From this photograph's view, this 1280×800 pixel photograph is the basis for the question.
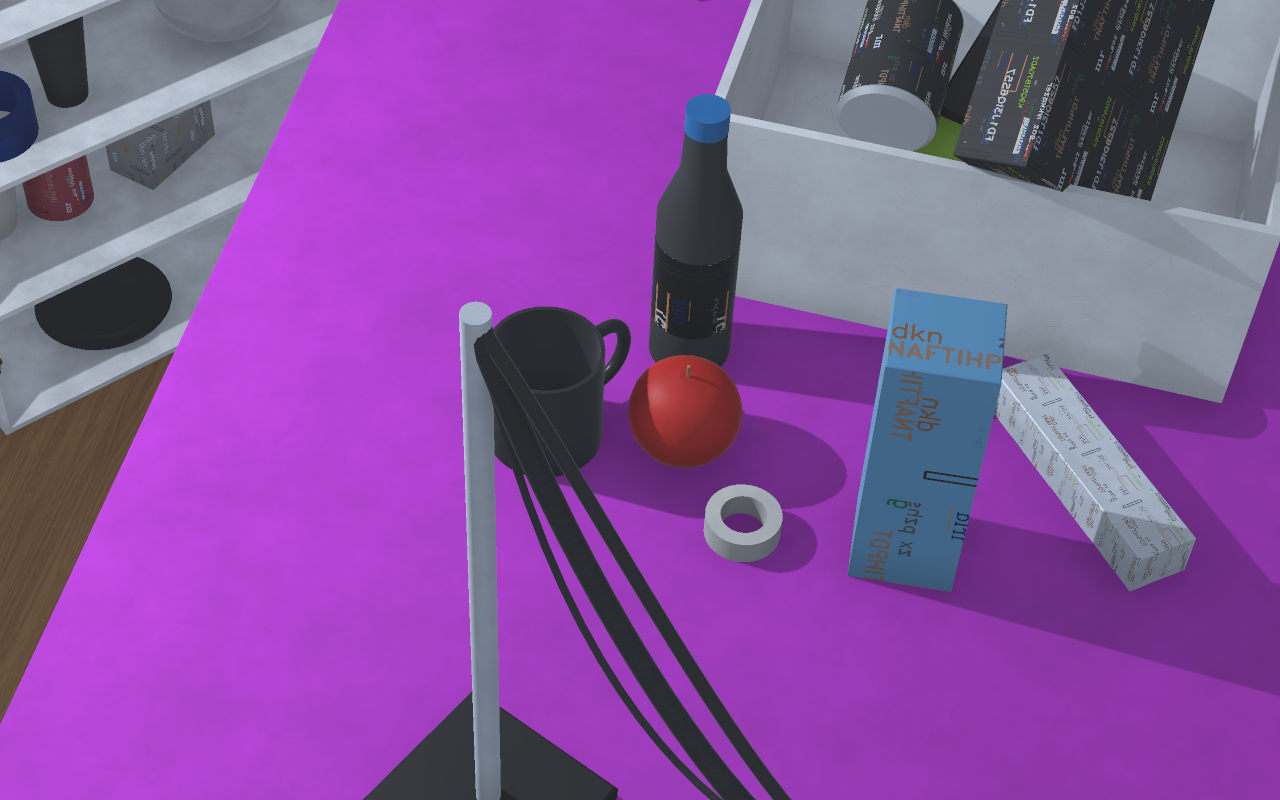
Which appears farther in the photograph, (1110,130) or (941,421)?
(1110,130)

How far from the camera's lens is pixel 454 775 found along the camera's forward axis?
1346mm

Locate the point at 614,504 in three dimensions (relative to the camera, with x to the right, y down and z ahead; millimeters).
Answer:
(-18, 72, 1512)

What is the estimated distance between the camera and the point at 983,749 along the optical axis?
1390 millimetres

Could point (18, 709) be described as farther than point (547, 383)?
No

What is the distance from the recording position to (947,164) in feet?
4.93

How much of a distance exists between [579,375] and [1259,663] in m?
0.50

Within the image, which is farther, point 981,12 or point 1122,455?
point 981,12

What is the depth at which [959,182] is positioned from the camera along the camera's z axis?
59.46 inches

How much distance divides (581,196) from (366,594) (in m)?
0.41

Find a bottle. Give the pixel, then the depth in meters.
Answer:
(697, 242), 1.491 meters

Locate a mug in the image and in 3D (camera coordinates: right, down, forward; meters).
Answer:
(560, 363), at (-0.057, -0.026, 1.551)

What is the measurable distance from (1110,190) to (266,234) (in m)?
0.63

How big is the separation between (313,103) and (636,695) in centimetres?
62.7

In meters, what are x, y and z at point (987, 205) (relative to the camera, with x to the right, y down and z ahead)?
(0.242, -0.135, 1.519)

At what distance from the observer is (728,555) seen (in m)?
1.48

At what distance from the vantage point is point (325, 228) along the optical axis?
66.21 inches

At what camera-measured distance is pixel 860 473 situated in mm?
1539

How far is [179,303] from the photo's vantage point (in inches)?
108.52
